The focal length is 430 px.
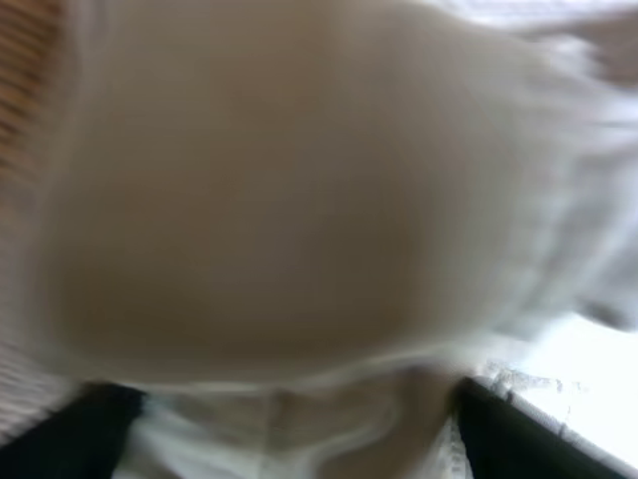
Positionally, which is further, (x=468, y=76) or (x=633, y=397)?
(x=633, y=397)

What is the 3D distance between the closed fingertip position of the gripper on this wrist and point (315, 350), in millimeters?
15

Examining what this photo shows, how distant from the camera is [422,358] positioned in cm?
11.5

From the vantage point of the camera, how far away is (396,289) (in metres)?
0.108

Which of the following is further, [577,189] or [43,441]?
[577,189]

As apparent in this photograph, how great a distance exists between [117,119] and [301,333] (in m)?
0.063

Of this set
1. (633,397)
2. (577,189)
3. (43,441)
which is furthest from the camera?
(633,397)

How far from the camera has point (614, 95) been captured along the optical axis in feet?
0.351

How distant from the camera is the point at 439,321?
0.113 meters

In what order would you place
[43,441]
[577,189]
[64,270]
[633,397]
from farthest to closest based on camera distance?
[633,397]
[577,189]
[64,270]
[43,441]

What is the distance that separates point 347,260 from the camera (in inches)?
4.06

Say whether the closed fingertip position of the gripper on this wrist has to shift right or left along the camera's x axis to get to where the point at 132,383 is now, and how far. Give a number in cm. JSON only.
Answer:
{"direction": "left", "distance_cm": 3.8}

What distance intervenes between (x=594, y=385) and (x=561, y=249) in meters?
0.048

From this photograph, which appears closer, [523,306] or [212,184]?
[212,184]

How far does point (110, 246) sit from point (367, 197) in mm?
58

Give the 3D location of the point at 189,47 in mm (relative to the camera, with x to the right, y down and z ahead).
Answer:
(-26, -38, 85)

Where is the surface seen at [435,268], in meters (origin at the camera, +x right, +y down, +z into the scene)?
(0.029, 0.007, 0.109)

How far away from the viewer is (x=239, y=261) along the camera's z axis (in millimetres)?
98

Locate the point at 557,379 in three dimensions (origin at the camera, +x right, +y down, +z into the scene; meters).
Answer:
(0.069, 0.041, 0.128)

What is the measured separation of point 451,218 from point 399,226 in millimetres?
13

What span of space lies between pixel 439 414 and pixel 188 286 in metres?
0.076

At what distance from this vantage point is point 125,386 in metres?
0.085

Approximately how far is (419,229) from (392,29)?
0.147ft

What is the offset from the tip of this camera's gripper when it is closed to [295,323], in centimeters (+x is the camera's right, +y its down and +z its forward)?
(0.0, -1.4, 0.9)

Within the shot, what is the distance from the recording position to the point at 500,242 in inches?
4.38

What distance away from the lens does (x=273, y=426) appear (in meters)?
0.111

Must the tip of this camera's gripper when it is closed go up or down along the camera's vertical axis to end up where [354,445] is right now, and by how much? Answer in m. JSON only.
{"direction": "down", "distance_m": 0.022}
